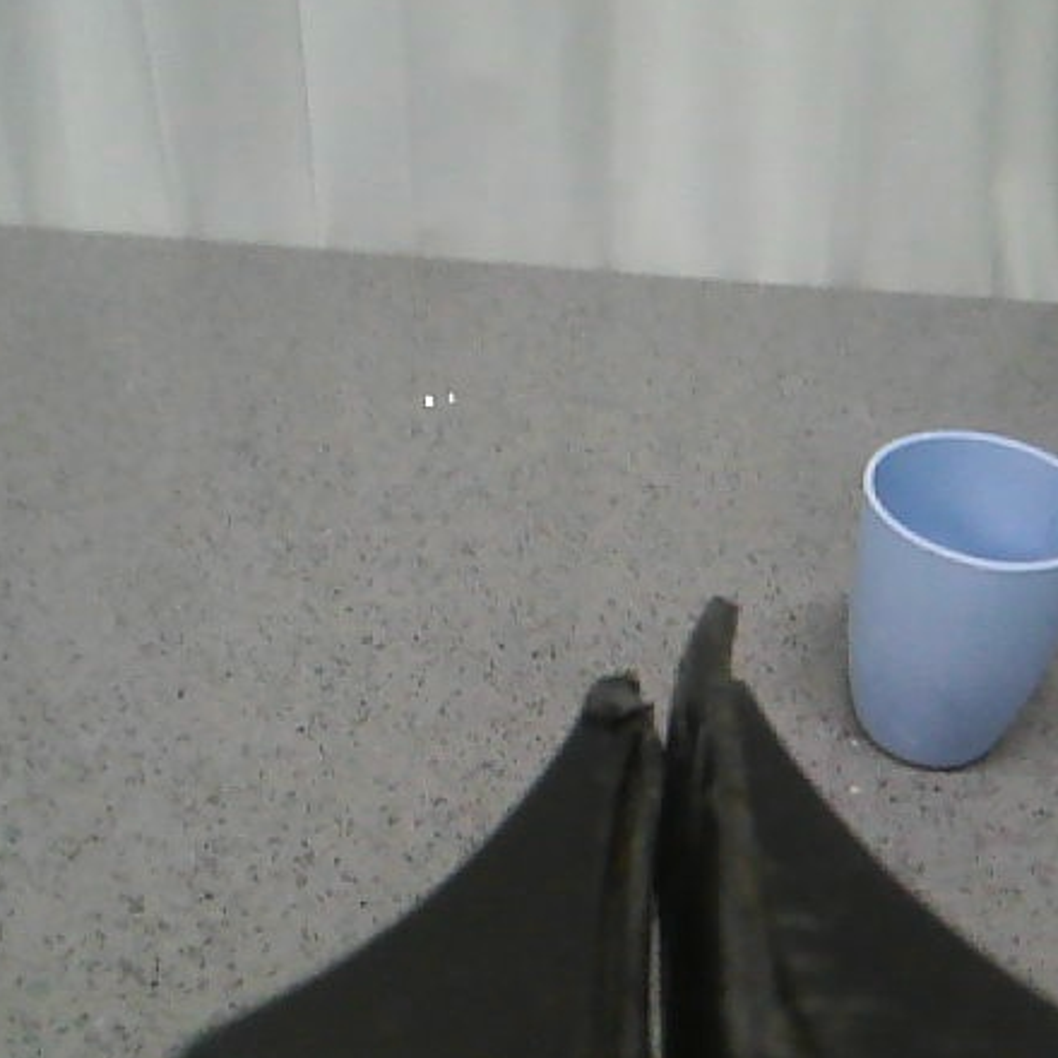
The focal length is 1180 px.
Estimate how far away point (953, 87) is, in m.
0.702
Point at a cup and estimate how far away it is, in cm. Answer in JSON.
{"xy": [982, 535], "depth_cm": 43.5}
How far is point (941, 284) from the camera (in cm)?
78.0
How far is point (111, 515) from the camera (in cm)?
52.1
